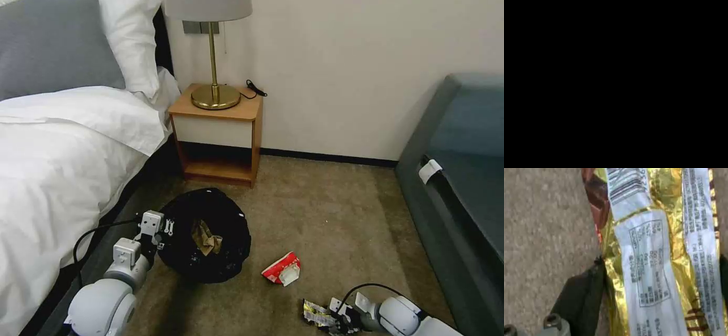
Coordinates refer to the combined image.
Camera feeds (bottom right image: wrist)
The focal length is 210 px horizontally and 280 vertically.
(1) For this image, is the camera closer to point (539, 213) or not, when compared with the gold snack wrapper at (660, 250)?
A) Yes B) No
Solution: B
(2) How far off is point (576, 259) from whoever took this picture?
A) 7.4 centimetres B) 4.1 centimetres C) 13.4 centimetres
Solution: C
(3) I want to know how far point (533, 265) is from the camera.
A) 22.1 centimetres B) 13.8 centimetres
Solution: B
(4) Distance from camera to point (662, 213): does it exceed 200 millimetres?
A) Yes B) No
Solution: B
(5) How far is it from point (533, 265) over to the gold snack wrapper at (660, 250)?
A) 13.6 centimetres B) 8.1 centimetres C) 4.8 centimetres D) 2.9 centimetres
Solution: B
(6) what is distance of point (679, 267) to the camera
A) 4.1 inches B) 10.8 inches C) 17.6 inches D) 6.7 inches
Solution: A
